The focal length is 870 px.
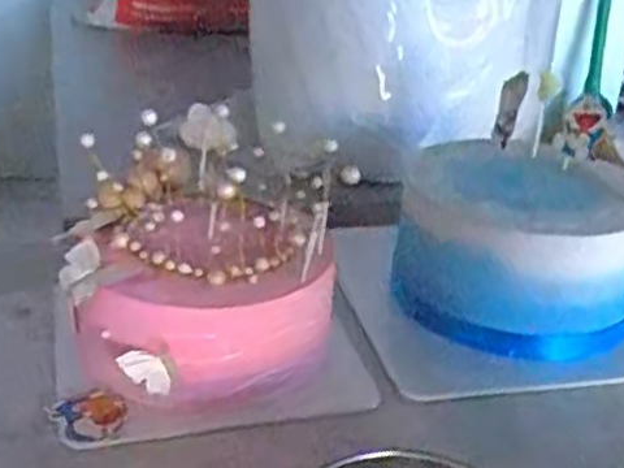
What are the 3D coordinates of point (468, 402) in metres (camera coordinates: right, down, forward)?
(0.107, 0.115, 0.593)

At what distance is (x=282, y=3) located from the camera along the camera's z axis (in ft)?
3.342

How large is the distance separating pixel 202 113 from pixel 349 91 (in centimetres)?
35.4

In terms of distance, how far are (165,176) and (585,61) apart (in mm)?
2036

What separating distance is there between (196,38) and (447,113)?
2.213ft

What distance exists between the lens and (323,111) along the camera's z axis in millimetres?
1070

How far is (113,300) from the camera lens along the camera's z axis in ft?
1.814

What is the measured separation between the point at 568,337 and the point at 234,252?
0.265 meters

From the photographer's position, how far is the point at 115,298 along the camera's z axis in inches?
21.74

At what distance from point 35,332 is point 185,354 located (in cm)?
14.5

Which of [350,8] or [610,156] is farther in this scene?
[350,8]

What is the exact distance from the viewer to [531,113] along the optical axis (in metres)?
0.772

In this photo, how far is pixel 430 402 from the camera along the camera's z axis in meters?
0.590

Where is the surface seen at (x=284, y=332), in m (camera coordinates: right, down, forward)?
(-0.018, 0.064, 0.570)

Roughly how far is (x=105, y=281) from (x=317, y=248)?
14.0 centimetres

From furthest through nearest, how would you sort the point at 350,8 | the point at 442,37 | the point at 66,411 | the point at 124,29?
the point at 124,29, the point at 350,8, the point at 442,37, the point at 66,411

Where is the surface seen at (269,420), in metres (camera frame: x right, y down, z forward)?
(-0.028, 0.123, 0.577)

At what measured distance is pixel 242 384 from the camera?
0.568m

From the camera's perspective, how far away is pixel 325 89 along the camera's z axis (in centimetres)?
106.5

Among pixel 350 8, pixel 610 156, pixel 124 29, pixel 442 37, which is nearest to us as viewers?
pixel 610 156

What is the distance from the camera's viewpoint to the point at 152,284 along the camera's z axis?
1.832 feet

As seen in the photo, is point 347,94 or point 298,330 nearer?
point 298,330

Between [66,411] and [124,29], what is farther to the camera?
[124,29]
